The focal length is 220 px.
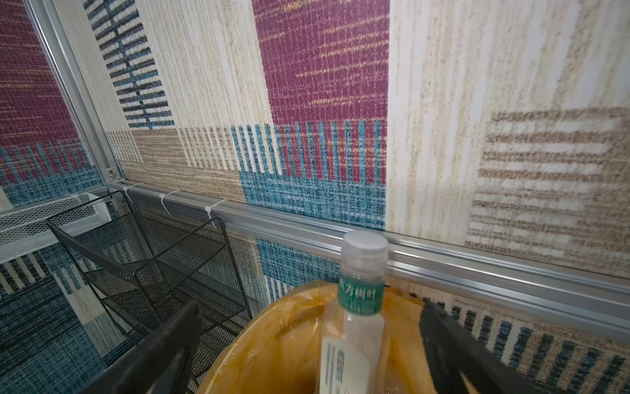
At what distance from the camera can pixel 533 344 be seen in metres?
0.22

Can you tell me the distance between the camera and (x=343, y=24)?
0.619ft

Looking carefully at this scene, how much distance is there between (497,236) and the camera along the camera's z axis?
19.5 centimetres

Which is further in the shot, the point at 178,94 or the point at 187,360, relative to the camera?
the point at 178,94

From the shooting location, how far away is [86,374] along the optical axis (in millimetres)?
544

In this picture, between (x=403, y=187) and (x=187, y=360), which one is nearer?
(x=187, y=360)

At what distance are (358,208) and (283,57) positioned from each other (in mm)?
169

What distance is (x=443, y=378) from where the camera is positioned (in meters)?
0.08

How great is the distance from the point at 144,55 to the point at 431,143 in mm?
408

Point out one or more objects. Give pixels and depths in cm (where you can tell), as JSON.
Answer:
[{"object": "orange liner", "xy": [273, 327], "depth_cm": 26.5}, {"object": "clear bottle", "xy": [361, 293]}]

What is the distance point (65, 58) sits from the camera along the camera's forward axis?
0.44m

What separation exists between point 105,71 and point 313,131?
432 millimetres

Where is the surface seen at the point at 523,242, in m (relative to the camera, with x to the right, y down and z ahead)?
(0.180, 0.038, 0.187)

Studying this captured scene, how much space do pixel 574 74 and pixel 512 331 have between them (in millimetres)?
219

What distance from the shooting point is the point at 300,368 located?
28.5 centimetres

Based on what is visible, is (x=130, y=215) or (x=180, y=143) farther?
(x=130, y=215)

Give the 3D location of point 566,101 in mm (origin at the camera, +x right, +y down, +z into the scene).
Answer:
(166, -56, 145)

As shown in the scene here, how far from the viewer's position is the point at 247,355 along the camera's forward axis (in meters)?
0.24
